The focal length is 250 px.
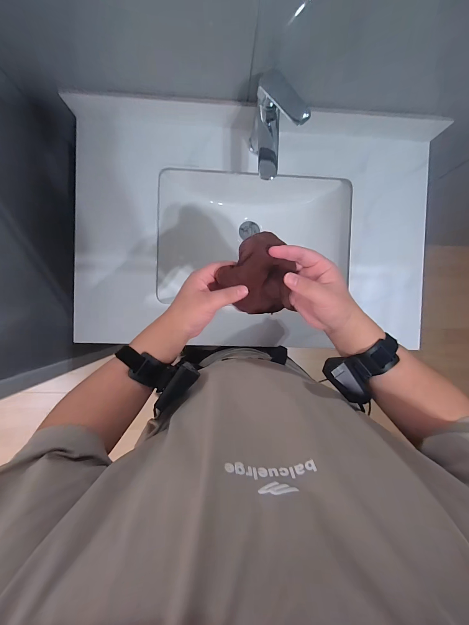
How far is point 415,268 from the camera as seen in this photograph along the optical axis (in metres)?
0.594

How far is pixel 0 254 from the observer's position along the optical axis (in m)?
0.486

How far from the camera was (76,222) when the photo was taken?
557 millimetres

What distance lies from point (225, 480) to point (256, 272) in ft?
0.770

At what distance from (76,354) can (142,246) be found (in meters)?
0.346

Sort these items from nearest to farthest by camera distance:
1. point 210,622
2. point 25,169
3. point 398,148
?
point 210,622
point 25,169
point 398,148

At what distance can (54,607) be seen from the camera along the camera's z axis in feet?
0.461

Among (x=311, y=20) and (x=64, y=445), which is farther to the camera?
(x=311, y=20)

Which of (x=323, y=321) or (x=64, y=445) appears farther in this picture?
(x=323, y=321)

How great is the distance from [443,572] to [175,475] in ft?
0.630

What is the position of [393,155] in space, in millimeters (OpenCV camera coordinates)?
(363, -358, 584)

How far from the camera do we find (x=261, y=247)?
323 mm

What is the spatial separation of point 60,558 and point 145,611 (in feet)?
0.248

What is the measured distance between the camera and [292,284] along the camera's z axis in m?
0.304

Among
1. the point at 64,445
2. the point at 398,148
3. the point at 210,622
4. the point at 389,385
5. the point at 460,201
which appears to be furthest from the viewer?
the point at 460,201

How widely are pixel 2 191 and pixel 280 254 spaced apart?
533 millimetres

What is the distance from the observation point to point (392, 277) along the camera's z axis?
23.41 inches

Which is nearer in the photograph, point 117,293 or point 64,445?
point 64,445

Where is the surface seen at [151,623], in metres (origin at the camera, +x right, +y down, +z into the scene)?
(-0.043, 0.163, 0.129)

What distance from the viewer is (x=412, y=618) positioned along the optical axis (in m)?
0.131

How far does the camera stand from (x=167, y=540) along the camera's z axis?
0.540ft

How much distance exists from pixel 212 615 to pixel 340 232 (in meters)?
0.664

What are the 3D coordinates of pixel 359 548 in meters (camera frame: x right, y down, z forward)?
(0.082, 0.155, 0.161)
